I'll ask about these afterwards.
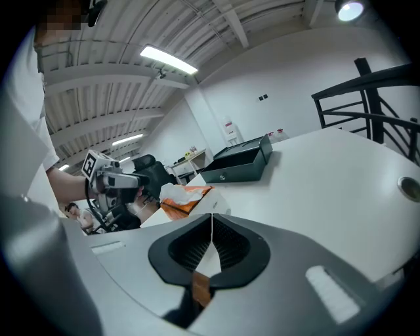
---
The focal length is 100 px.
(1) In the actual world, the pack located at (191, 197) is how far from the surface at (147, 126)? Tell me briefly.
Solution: About 4.5 m apart.
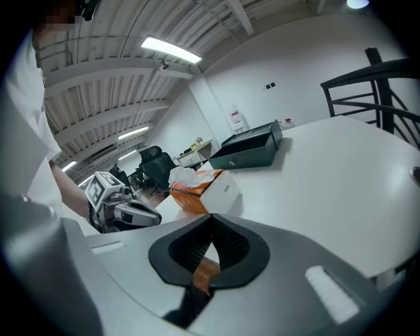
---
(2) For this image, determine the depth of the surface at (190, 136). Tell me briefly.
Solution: The depth is 3.0 m.
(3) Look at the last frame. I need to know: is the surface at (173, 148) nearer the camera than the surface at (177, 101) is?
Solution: No.
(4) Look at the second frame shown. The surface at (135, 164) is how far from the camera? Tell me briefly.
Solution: Approximately 4.1 m.
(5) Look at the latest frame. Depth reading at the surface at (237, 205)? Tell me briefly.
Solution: I'd say 0.2 m.
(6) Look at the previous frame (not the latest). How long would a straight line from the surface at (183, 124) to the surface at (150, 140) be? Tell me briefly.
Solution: Close to 1.9 m.
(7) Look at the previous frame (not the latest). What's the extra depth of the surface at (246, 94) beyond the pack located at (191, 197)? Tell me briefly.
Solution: 1.7 m.
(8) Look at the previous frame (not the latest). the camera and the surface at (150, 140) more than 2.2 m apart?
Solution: Yes.
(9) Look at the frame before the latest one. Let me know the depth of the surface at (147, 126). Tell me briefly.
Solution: Estimated at 3.5 m.
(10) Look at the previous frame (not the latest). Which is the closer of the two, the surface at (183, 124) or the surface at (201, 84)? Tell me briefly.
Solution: The surface at (201, 84), I think.
